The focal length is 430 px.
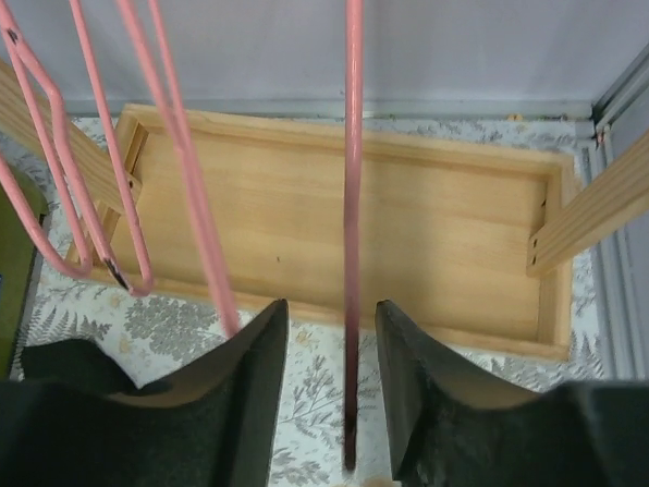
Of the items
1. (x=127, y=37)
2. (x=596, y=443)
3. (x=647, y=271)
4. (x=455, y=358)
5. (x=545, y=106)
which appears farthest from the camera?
(x=545, y=106)

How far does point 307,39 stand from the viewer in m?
0.51

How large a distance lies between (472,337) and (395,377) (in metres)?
0.38

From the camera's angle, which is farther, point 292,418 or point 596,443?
point 292,418

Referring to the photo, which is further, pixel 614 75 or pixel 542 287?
pixel 614 75

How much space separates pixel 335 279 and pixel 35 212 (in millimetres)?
396

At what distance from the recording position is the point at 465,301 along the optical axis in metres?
0.49

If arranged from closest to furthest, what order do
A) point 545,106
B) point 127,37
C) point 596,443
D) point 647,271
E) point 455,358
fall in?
point 596,443
point 455,358
point 647,271
point 127,37
point 545,106

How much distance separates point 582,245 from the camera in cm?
37.8

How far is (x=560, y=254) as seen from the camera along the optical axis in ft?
1.36

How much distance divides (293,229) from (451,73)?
286mm

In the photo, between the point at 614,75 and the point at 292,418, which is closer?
the point at 292,418

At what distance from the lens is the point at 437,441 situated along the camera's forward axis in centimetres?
6.1

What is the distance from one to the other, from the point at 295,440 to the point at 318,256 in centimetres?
21.3

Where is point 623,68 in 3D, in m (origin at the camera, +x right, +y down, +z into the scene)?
(0.369, -0.216, 0.514)

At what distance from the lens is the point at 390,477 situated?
0.45m

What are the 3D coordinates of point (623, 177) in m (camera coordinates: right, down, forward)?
(0.220, -0.049, 0.306)

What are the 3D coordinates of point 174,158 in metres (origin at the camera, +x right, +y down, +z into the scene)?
(-0.206, -0.117, 0.592)

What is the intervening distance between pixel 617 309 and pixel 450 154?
0.27m

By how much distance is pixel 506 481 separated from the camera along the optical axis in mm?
44

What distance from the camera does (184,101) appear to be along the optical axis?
0.64m

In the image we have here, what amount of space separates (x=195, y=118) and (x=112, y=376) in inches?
13.10

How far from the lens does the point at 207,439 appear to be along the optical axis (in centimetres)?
6.0
